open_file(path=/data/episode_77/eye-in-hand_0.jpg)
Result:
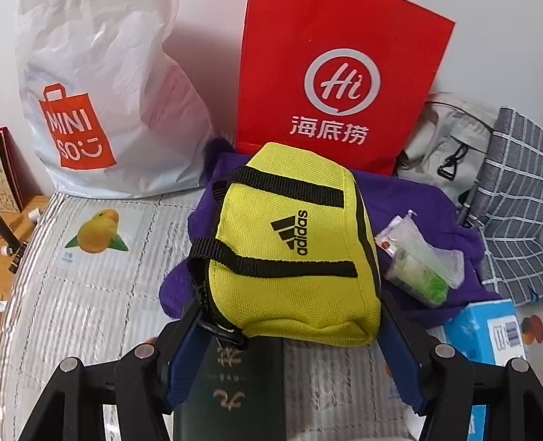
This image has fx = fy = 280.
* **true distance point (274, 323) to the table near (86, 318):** 10 in.
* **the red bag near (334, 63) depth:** 10 in.
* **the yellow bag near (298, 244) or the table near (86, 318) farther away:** The table.
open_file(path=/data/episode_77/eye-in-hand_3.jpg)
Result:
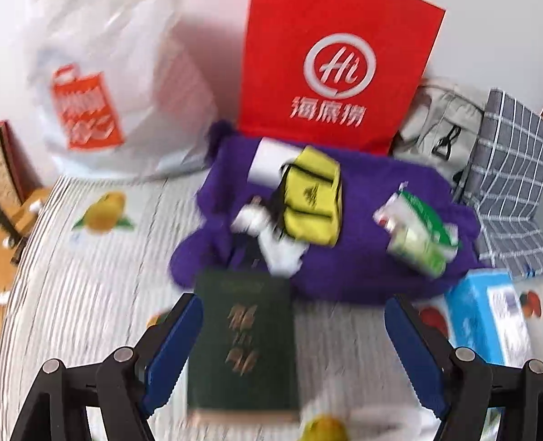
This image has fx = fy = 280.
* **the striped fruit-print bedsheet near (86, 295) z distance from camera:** 9 in.
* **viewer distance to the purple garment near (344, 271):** 12 in.
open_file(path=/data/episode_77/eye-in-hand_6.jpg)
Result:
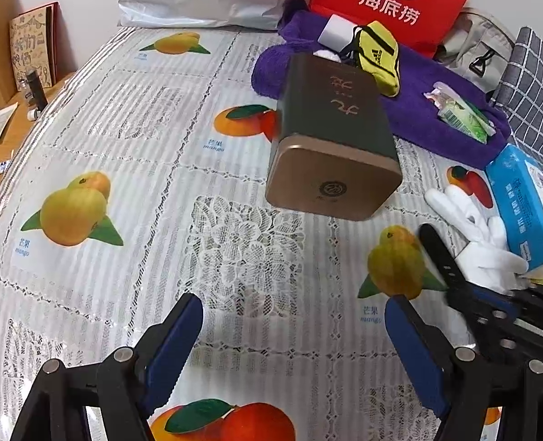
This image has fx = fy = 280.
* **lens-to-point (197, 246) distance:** 7 in.
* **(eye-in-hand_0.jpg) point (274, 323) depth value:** 4 in.
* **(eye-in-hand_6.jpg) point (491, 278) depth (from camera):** 8 in.
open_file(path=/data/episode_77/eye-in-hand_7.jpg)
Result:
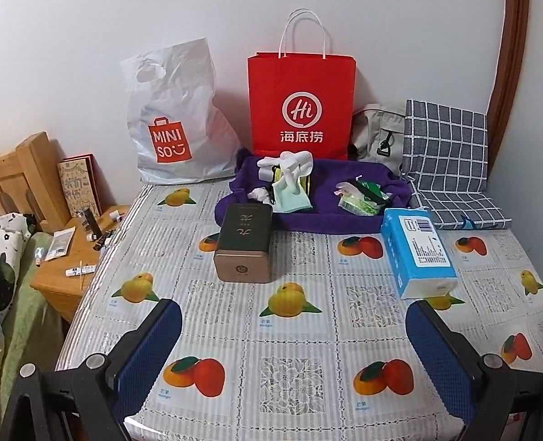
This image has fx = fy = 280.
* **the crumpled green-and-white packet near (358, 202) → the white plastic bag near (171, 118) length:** 16 in.
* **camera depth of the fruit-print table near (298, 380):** 12 in.
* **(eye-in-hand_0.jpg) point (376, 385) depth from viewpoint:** 9 in.
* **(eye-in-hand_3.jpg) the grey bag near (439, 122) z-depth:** 14 in.
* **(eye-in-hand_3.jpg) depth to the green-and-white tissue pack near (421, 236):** 12 in.
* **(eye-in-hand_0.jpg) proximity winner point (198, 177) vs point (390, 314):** Point (390, 314).
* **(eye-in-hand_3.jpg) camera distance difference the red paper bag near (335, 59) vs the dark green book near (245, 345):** 4 in.
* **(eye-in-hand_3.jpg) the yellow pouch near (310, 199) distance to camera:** 12 in.
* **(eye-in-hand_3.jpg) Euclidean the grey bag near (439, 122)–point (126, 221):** 18 in.
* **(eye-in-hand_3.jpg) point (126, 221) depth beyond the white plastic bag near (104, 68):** 4 in.
